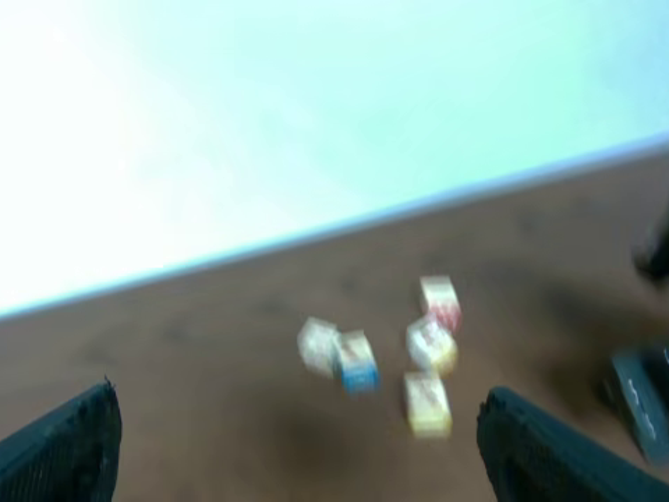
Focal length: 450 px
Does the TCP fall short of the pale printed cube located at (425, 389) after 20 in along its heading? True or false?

False.

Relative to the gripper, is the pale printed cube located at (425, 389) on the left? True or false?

False.

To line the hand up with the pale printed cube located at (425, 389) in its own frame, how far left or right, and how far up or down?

Right 4.4 in / down 8.2 in.

